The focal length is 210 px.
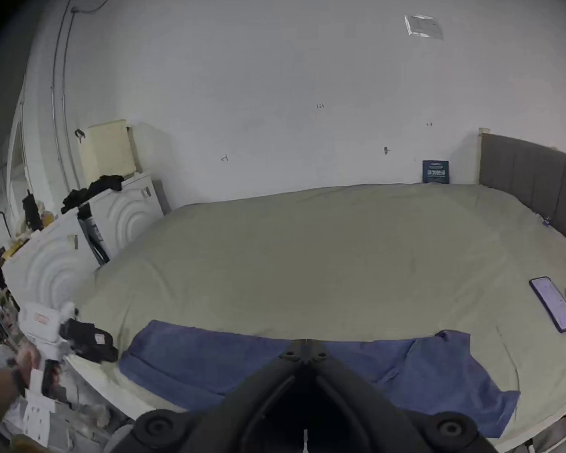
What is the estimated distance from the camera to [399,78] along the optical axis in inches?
33.84

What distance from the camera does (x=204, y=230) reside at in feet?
2.958

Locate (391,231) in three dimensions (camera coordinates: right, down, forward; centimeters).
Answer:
(32.3, 1.1, 57.6)

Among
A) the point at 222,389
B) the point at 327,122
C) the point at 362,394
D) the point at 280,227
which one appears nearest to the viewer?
the point at 362,394

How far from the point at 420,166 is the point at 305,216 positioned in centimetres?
79.6

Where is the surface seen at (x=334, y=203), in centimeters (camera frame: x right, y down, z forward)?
(21.7, -9.9, 88.7)

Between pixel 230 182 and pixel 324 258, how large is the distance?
103.7 centimetres

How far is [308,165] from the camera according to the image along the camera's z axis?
120.5cm

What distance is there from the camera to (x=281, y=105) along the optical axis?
3.601 ft

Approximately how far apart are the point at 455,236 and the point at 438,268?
0.181m

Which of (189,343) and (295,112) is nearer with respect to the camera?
(189,343)

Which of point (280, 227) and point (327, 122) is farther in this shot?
point (327, 122)

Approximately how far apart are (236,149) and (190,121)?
0.407 metres

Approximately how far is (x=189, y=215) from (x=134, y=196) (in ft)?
1.558

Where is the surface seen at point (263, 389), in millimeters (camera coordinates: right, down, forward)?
(-9, 56, 60)

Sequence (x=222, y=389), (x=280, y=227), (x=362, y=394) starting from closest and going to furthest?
1. (x=362, y=394)
2. (x=222, y=389)
3. (x=280, y=227)

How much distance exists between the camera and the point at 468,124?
32.34 inches

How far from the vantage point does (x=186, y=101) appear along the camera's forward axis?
1.201m

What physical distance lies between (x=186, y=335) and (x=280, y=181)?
3.478 feet

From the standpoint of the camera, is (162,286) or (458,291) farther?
(162,286)

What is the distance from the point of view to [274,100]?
1095mm

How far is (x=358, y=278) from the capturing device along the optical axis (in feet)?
1.407

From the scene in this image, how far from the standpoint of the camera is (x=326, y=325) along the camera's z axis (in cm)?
34.0
